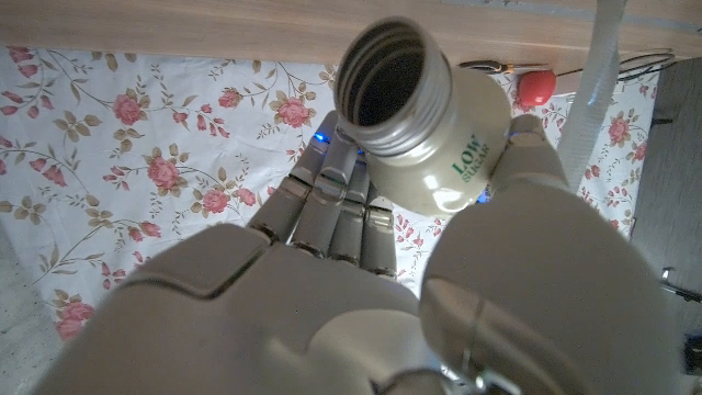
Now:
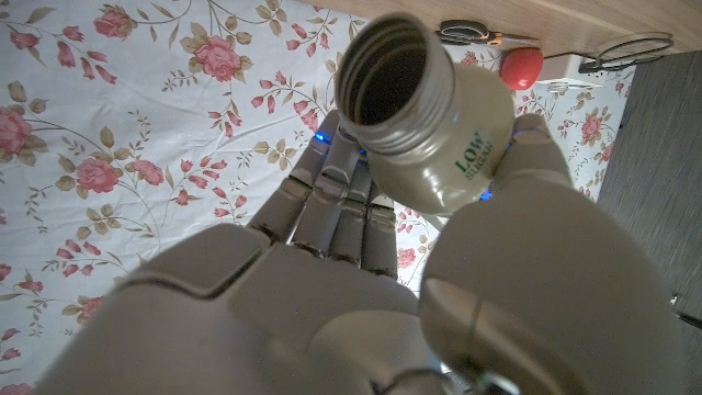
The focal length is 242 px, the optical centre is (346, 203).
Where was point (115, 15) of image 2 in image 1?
[231, 93]
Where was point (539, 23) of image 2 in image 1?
[543, 55]
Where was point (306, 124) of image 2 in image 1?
hidden
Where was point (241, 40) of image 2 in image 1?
[309, 97]
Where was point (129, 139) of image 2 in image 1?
[236, 174]
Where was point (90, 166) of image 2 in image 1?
[211, 194]
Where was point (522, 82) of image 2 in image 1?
[539, 99]
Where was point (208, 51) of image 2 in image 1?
[287, 108]
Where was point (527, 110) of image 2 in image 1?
[547, 120]
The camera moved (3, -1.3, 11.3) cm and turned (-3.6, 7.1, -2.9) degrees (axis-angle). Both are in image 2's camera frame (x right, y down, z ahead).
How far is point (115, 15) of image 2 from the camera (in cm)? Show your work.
Same point in image 1: (231, 93)
Lens distortion: small, but non-square pixels can throw off triangulation
Depth by eye ≈ 31.5 cm
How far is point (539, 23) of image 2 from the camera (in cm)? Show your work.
Same point in image 1: (543, 55)
Lens distortion: small, but non-square pixels can throw off triangulation
Depth by eye ≈ 38.6 cm
